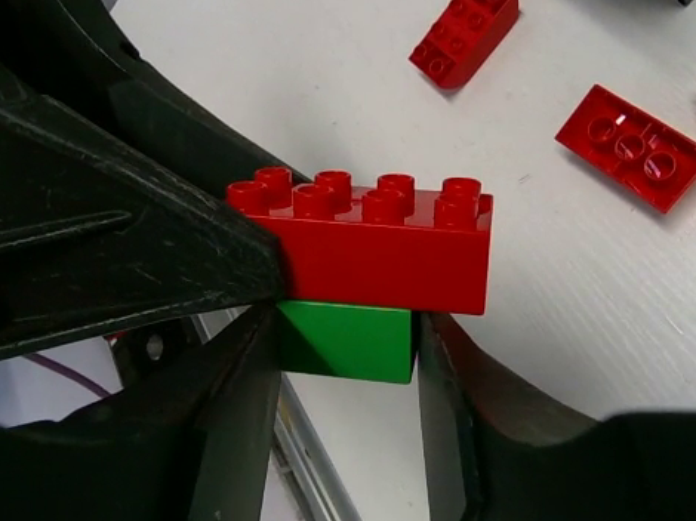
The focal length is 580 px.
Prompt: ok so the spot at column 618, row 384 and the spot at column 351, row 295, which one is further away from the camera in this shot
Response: The spot at column 618, row 384.

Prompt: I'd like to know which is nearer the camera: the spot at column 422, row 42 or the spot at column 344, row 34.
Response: The spot at column 422, row 42.

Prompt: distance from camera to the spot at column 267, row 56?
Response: 44.2 cm.

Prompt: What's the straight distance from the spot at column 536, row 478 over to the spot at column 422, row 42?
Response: 32.2 cm.

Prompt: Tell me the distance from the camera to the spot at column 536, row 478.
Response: 4.7 cm.

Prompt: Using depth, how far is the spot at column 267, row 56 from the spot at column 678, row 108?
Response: 29.5 cm.

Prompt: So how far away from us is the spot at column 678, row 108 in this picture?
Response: 26.2 cm.

